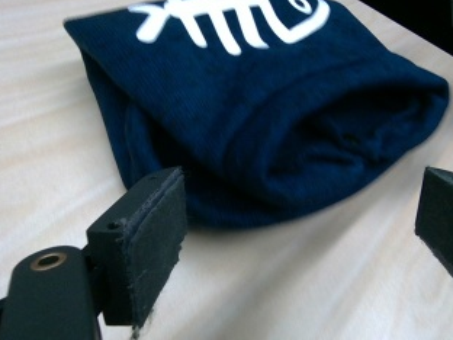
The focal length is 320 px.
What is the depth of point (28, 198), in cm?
14.6
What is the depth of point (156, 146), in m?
0.148
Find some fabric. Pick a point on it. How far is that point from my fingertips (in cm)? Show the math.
Where the fingertips would meet: pixel (301, 186), depth ≈ 11.4 cm
Fabric: pixel (256, 93), depth ≈ 15.2 cm
Forward = object depth - fingertip depth = 15.2 - 11.4 = 3.8 cm
Right of the fingertips ≈ -1.8 cm
Down from the fingertips ≈ -4.2 cm
Straight-line distance = √(forward² + right² + down²) = √(3.8² + (-1.8)² + (-4.2)²) = 5.9 cm
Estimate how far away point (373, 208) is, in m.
0.194
